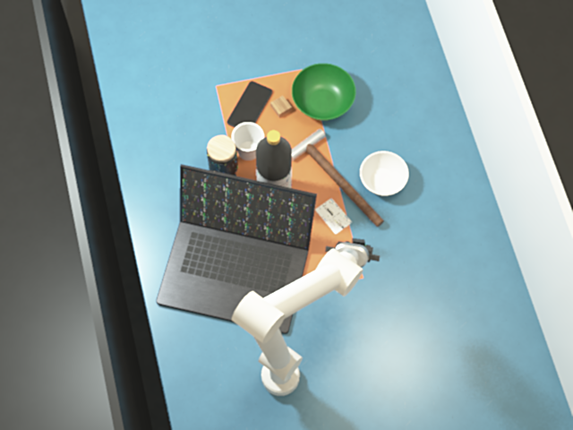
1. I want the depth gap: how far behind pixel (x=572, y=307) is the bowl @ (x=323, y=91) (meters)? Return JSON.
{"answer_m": 0.52}
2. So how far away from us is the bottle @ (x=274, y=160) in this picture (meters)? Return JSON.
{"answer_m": 2.71}
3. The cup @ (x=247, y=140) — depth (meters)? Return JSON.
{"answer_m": 3.00}
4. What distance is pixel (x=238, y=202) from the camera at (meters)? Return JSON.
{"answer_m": 2.80}
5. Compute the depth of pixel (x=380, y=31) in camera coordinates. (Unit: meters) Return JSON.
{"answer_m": 3.15}
